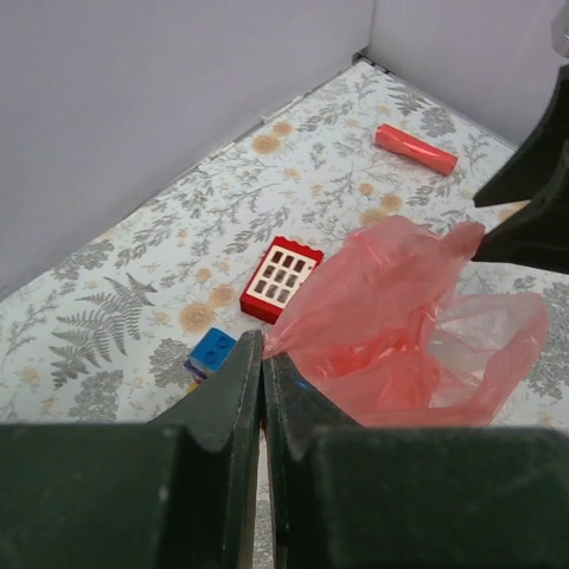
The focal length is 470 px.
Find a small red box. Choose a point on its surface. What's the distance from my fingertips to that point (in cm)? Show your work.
Where the fingertips would meet: at (262, 345), depth ≈ 14.9 cm
Small red box: at (288, 263), depth ≈ 54.4 cm
Ahead = object depth − fingertip depth = 54.4 − 14.9 = 39.5 cm
Right of the fingertips ≈ 2.7 cm
Down from the fingertips ≈ -4.7 cm
Distance = √(ahead² + right² + down²) = √(39.5² + 2.7² + (-4.7)²) = 39.9 cm
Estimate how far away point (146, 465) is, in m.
0.03
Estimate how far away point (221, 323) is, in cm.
54.0
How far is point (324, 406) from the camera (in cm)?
8.8
